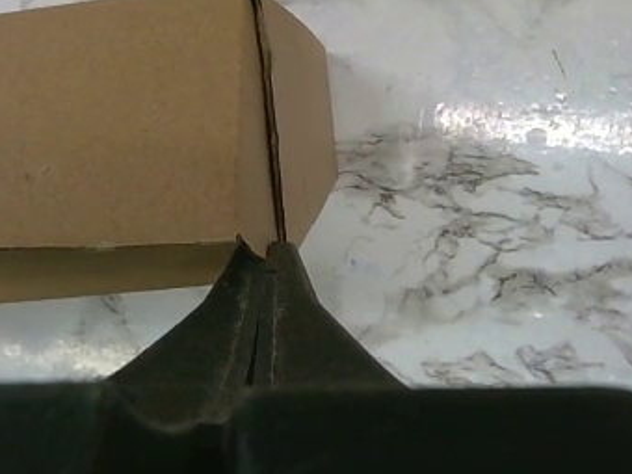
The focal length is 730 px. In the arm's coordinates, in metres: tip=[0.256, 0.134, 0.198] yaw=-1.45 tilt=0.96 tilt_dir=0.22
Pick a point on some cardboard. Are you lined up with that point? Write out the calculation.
Cardboard: pixel (93, 147)
Going straight down, the gripper lands at: (343, 240)
Offset right in the picture ≈ -0.028 m
Offset up in the picture ≈ 0.023 m
Picture right, in the arm's axes = (cos(yaw), sin(yaw)) = (cos(-1.45), sin(-1.45)) = (0.121, -0.993)
Picture up, in the arm's axes = (-sin(yaw), cos(yaw)) = (0.993, 0.121)
Move = offset right * picture right + offset up * picture up = -0.028 * (0.121, -0.993) + 0.023 * (0.993, 0.121) = (0.019, 0.031) m
Target = tip + move = (0.256, 0.134) + (0.019, 0.031) = (0.275, 0.165) m
Length of the move = sqrt(0.019^2 + 0.031^2) = 0.036 m
Lined up (within 0.02 m)? 0.036 >= 0.02, so no
